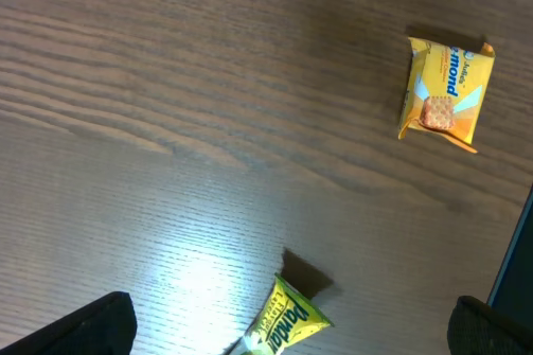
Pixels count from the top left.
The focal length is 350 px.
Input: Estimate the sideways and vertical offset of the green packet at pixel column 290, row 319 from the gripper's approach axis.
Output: Go 0.2 cm right and 11.9 cm down.
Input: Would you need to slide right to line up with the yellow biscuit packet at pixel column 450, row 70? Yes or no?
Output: yes
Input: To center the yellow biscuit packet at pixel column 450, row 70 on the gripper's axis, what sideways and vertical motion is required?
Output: Shift 10.9 cm right and 4.4 cm up.
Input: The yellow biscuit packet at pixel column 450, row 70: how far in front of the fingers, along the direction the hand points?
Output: Close to 17.3 cm.
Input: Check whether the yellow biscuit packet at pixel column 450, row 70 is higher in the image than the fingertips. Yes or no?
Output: Yes.
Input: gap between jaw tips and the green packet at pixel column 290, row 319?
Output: Roughly 16.3 cm.
